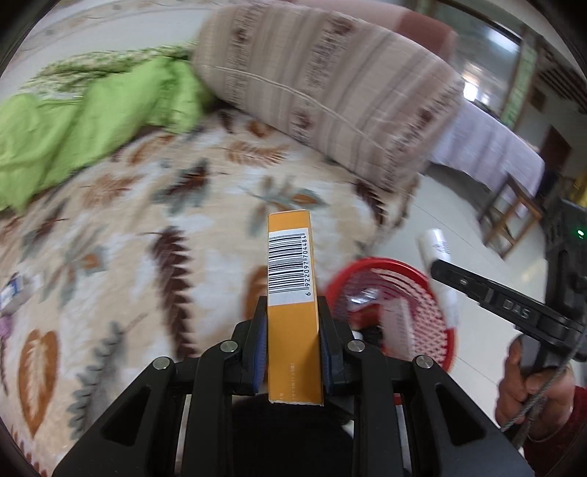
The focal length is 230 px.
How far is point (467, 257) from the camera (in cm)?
101.2
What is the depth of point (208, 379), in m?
0.06
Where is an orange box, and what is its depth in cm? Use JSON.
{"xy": [294, 373], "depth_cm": 9.0}
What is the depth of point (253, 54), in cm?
42.2
